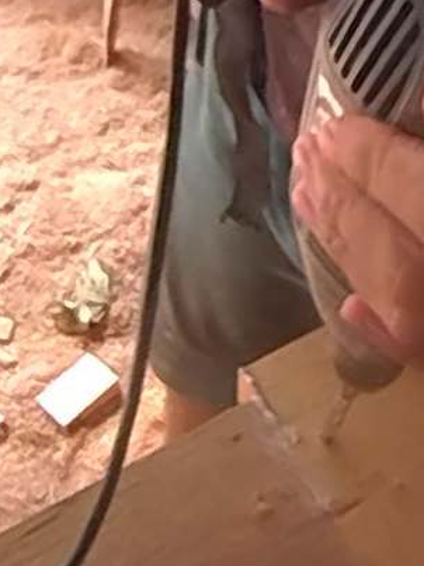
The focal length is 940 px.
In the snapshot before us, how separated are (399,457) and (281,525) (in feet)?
0.231

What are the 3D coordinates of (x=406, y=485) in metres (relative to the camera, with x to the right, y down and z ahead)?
(0.096, 0.100, 0.473)

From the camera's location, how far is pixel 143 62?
164.2 centimetres

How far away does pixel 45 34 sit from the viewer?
1699 millimetres

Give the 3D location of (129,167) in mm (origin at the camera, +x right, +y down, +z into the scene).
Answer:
(-138, -193, 1568)

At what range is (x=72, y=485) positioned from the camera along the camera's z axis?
120.5 cm

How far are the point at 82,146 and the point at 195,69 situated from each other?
1003mm

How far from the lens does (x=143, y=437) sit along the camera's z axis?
1222 mm

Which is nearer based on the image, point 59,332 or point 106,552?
point 106,552

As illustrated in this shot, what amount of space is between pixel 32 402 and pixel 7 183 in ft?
1.359

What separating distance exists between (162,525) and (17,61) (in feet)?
4.424

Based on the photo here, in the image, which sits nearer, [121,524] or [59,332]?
[121,524]

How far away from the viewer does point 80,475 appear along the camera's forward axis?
120.6 cm

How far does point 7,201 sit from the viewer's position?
150.1 centimetres

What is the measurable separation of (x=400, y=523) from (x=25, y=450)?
85.2 cm

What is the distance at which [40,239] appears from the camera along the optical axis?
146.0 centimetres

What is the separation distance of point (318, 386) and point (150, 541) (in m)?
0.118

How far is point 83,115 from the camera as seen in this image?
1.610 m

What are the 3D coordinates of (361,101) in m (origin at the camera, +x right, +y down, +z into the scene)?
(0.041, -0.049, 0.255)

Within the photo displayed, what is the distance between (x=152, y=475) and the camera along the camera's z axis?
1.557 ft
